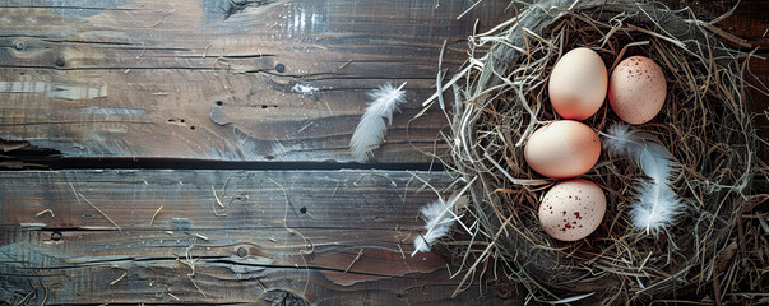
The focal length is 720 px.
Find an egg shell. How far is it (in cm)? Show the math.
Pixel: (563, 149)
Opposite edges: (524, 154), (600, 144)
Apparent size = √((600 − 524)² + (154 − 144)²) = 77 px
Real size ≈ 5.5 cm
Distance from the camera = focal length × real size / apparent size = 720 × 5.5 / 77 = 51.4 cm
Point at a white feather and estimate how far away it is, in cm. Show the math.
Pixel: (653, 167)
Opposite edges: (624, 124), (666, 226)
Apparent size = √((666 − 624)² + (226 − 124)²) = 110 px
Real size ≈ 8.4 cm
Distance from the camera = focal length × real size / apparent size = 720 × 8.4 / 110 = 55.0 cm
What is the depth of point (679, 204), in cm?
54.8
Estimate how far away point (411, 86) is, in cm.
58.3
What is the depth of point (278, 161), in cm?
58.6
